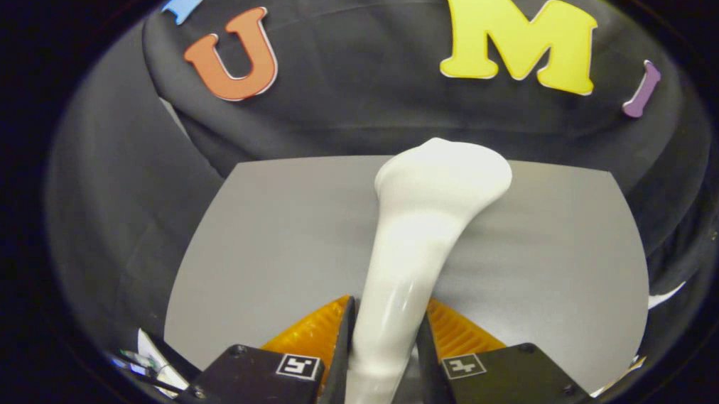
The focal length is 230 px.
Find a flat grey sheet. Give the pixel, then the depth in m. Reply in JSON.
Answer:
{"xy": [267, 248], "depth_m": 0.183}

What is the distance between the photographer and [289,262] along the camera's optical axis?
17.0 cm

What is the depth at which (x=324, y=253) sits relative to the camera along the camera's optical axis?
17.0 cm

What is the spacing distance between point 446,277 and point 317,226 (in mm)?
112

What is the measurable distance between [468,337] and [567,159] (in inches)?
25.43

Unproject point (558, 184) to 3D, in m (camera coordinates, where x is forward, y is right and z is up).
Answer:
(0.157, 0.189, 0.021)

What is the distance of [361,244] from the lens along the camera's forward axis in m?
0.17

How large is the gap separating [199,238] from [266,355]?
0.20 meters

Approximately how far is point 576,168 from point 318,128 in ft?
1.99

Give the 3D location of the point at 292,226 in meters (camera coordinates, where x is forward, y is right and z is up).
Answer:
(0.194, -0.059, -0.024)

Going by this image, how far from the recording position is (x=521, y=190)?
6.47 inches

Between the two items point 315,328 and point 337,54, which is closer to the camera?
point 315,328

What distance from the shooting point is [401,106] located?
49.0cm

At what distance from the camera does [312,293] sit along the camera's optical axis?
0.15 m

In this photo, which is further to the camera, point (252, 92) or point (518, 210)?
point (252, 92)

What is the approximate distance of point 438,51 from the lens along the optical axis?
0.34m

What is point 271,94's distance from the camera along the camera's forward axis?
0.53 metres

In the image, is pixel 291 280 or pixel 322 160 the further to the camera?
pixel 322 160

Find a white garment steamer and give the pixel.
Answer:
[416,234]
